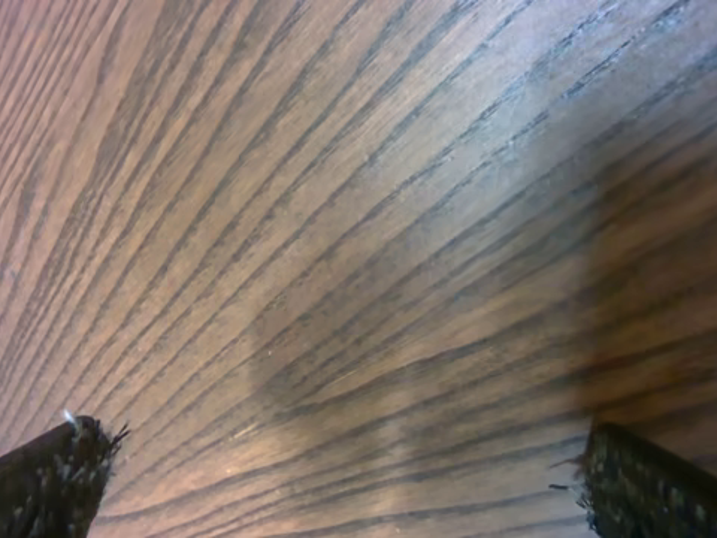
Which object, the spot at pixel (541, 208) or the spot at pixel (97, 187), has more distance to the camera? spot at pixel (97, 187)
Who's farther from the camera here, the spot at pixel (60, 144) or the spot at pixel (312, 109)? spot at pixel (60, 144)
Distance from camera: which is greater, the spot at pixel (67, 29) or the spot at pixel (610, 452)? spot at pixel (67, 29)
How far is the spot at pixel (577, 277) from me, looking through this camera? Answer in millimeters. Digits only. 93
I'd like to know the distance between the spot at pixel (312, 109) and the spot at pixel (67, 29). Answer in millimeters. Digits only. 95
